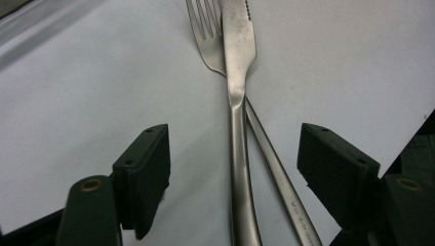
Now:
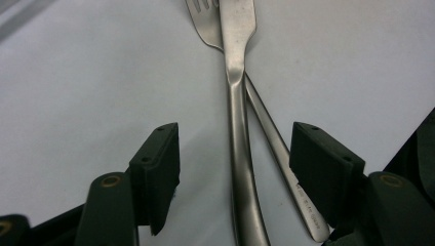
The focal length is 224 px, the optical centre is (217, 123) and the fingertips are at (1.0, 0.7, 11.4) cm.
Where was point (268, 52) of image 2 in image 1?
[266, 78]
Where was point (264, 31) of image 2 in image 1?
[262, 59]
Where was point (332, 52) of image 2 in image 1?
[324, 80]
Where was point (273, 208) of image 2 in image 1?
[269, 225]
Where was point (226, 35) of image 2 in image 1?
[228, 61]
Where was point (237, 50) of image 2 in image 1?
[238, 76]
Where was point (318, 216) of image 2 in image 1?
[312, 233]
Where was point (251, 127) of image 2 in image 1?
[250, 147]
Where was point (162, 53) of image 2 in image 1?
[168, 76]
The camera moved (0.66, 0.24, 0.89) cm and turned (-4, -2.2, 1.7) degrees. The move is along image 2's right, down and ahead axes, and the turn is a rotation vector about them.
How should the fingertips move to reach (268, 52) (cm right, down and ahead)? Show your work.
In image 1: (266, 78)
Lens distortion: small
Corrected for the turn = (266, 78) rotated by (4, 2.2, -1.7) degrees = (274, 59)
Disparity in y = 59 - 52 = 7 px, too small to triangulate
Depth by eye: about 14.3 cm
Right of the camera = (x - centre x) * depth / focal length = (268 - 217) * 14.3 / 224 = 3.3 cm
Down from the camera = (y - centre y) * depth / focal length = (52 - 123) * 14.3 / 224 = -4.5 cm
Offset = (right, down, depth) - fingertips = (3.3, -4.5, 14.3) - (1.0, 0.7, 11.4) = (2.3, -5.2, 2.9) cm
Would closing now pinch that exact spot? no
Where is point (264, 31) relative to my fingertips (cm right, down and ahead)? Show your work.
In image 1: (262, 59)
Lens distortion: small
Corrected for the turn = (262, 59) rotated by (4, 2.2, -1.7) degrees = (270, 40)
Disparity in y = 40 - 31 = 9 px, too small to triangulate
Depth by eye: about 14.4 cm
Right of the camera = (x - centre x) * depth / focal length = (264 - 217) * 14.4 / 224 = 3.0 cm
Down from the camera = (y - centre y) * depth / focal length = (31 - 123) * 14.4 / 224 = -5.9 cm
Offset = (right, down, depth) - fingertips = (3.0, -5.9, 14.4) - (1.0, 0.7, 11.4) = (2.0, -6.6, 3.0) cm
Would closing now pinch that exact spot? no
